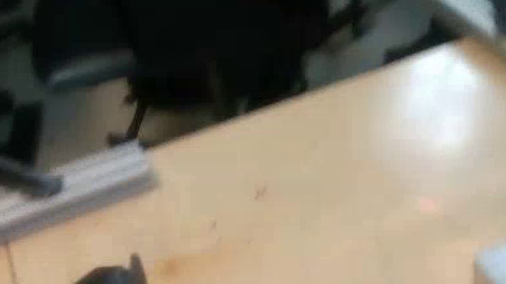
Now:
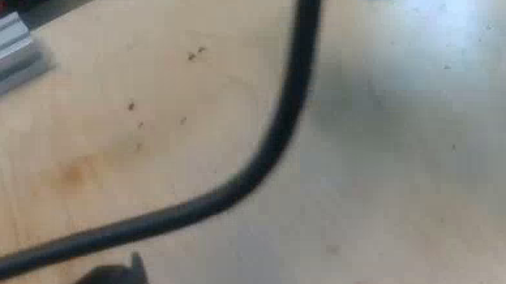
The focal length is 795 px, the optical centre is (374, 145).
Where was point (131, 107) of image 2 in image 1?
[213, 225]
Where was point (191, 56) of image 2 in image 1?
[257, 194]
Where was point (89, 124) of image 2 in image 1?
[184, 233]
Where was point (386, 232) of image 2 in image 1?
out of view
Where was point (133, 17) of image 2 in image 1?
[217, 155]
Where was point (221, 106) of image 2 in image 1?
[276, 235]
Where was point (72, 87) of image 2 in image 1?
[172, 203]
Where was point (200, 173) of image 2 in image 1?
[259, 282]
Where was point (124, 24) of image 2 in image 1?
[211, 159]
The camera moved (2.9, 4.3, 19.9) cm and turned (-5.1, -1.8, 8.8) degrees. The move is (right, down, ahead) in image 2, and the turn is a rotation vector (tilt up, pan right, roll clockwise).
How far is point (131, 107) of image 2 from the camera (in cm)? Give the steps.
Same point in image 1: (213, 225)
Lens distortion: small
Without the rotation = (213, 225) rotated by (5.1, 1.8, -8.8) degrees = (248, 175)
Parallax in x = 248 - 131 = 117 px
Pixels from centre = 248 - 374 = -126 px
Depth = (focal length * move right - pixels from centre * move ahead) / parallax = (795 * 2.9 - (-126) * 19.9) / 117 = (2305.5 - (-2507.4)) / 117 = 4812.9 / 117 = 41.1 cm
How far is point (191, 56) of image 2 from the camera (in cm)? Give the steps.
Same point in image 1: (257, 194)
Lens distortion: small
Without the rotation = (257, 194) rotated by (5.1, 1.8, -8.8) degrees = (286, 139)
Parallax in x = 286 - 191 = 95 px
Pixels from centre = 286 - 374 = -88 px
Depth = (focal length * move right - pixels from centre * move ahead) / parallax = (795 * 2.9 - (-88) * 19.9) / 95 = (2305.5 - (-1751.2)) / 95 = 4056.7 / 95 = 42.7 cm
